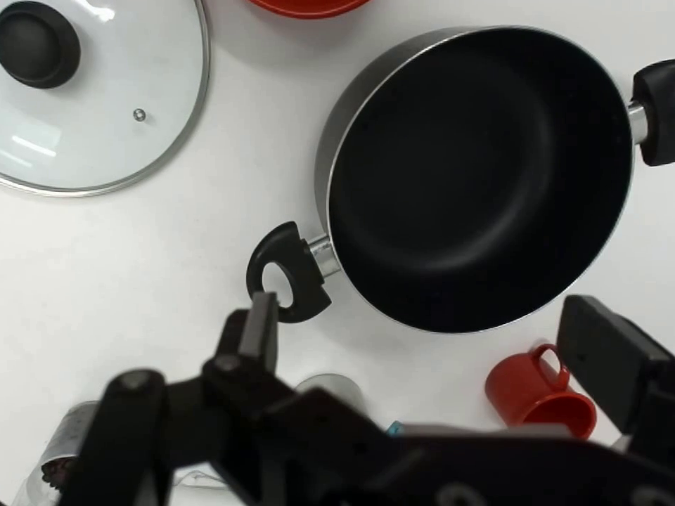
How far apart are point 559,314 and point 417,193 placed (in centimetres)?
24.0

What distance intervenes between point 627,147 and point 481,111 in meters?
0.12

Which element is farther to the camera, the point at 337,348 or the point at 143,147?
the point at 337,348

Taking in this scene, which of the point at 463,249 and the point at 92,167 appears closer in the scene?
the point at 92,167

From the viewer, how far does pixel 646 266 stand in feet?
1.92

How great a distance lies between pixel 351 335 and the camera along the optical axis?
0.55 metres

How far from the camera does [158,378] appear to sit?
10.7 cm

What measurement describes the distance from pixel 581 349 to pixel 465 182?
350mm

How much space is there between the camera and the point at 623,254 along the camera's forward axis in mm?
572

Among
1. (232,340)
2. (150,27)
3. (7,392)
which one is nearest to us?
(232,340)

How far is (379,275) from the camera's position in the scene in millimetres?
473

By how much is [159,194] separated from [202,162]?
50mm

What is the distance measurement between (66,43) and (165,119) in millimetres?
92

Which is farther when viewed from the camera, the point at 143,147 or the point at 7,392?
the point at 7,392

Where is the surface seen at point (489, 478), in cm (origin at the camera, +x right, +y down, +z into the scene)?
(2.4, 3.6, 8.3)

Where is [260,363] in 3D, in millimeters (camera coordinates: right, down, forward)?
(-18, 25, 117)

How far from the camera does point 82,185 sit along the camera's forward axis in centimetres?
44.4

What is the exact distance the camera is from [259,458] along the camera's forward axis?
0.10 m

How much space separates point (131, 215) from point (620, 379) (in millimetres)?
426

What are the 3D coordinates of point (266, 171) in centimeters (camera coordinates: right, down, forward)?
(-6.5, -7.5, 46.9)

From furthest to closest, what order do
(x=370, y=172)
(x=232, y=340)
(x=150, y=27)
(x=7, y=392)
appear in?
(x=7, y=392) → (x=370, y=172) → (x=150, y=27) → (x=232, y=340)

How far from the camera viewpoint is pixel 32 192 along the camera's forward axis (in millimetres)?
443

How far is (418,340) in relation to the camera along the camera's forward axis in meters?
0.57
